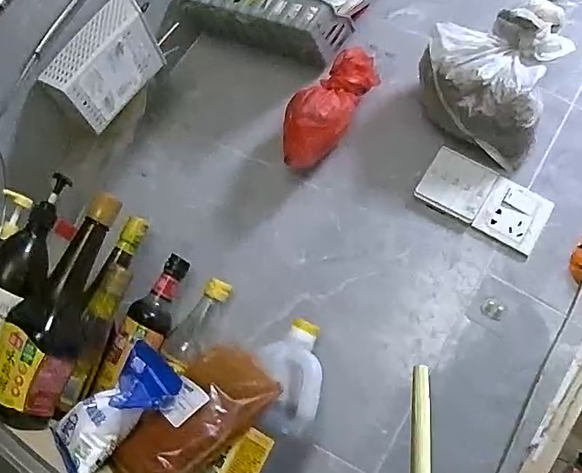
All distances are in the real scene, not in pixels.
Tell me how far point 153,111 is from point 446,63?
46.1 centimetres

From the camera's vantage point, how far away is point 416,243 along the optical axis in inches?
26.81

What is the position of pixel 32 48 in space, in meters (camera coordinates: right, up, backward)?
(-0.333, 0.253, -0.593)

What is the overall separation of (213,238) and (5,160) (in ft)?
1.04

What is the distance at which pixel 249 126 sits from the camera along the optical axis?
79.1 centimetres

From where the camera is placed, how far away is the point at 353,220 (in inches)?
27.93

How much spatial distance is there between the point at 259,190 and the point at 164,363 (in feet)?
0.92

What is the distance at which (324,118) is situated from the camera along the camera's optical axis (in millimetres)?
680

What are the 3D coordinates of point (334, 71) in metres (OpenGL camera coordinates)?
(0.051, 0.231, -0.722)

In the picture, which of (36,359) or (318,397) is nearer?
(36,359)

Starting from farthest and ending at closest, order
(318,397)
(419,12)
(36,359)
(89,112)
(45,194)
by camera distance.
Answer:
1. (419,12)
2. (45,194)
3. (89,112)
4. (318,397)
5. (36,359)

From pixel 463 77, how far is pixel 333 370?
409mm

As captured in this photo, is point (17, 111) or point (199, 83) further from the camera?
point (199, 83)

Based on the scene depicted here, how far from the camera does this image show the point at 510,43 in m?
0.67

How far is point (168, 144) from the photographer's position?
81.6 cm

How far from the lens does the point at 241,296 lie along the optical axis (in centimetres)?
71.3

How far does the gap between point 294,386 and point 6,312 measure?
1.152ft

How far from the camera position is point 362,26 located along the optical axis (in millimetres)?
806

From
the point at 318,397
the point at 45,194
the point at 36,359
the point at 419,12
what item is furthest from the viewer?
the point at 419,12

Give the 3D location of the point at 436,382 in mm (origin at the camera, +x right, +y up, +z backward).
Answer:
(180, -179, -626)

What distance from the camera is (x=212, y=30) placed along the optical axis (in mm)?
837

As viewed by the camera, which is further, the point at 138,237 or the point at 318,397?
the point at 138,237

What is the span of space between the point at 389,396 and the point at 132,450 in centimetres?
32.0
